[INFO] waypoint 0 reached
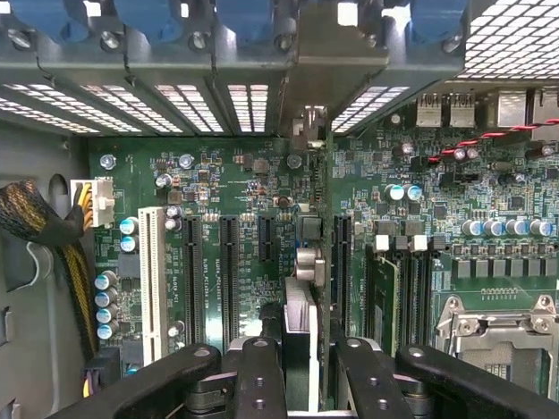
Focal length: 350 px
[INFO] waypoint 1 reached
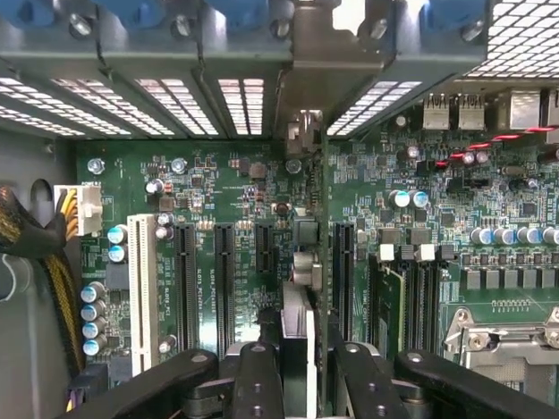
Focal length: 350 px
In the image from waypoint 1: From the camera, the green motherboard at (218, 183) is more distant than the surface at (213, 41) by 108 mm.
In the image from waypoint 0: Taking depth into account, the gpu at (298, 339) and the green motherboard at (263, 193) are 94 mm apart.
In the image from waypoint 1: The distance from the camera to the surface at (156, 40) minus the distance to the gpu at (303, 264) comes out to -63 mm.
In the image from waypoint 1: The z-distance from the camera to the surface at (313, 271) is 130 mm.
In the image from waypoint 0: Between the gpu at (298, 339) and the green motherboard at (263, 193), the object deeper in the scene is the green motherboard.
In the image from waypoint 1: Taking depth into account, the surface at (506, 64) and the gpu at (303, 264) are 109 mm apart.
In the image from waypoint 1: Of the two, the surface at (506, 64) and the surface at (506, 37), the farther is the surface at (506, 64).
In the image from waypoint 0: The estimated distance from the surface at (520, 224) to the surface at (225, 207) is 163 mm.
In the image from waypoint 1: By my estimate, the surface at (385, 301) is 169 mm from the camera.
